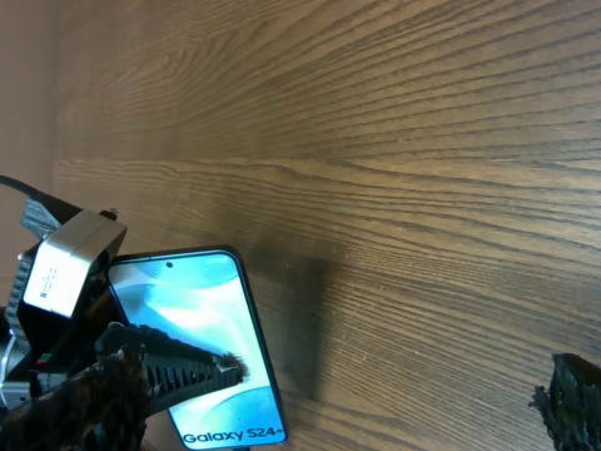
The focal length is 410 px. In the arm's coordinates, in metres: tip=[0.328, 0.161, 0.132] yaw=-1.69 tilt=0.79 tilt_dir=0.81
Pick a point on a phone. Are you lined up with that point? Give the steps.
Phone: at (179, 288)
Spot straight below the gripper: (532, 295)
Error right in the picture ≈ -0.158 m
Error up in the picture ≈ -0.001 m
Picture right, in the arm's axes = (cos(yaw), sin(yaw)) = (cos(-1.69), sin(-1.69)) = (-0.119, -0.993)
Picture up, in the arm's axes = (-sin(yaw), cos(yaw)) = (0.993, -0.119)
Move = error right * picture right + error up * picture up = -0.158 * (-0.119, -0.993) + (-0.001) * (0.993, -0.119) = (0.018, 0.157) m
New position = tip + move = (0.328, 0.161) + (0.018, 0.157) = (0.346, 0.318) m
Length of the move = sqrt(0.018^2 + 0.157^2) = 0.158 m
Lined up (within 0.02 m)? 0.158 >= 0.02, so no
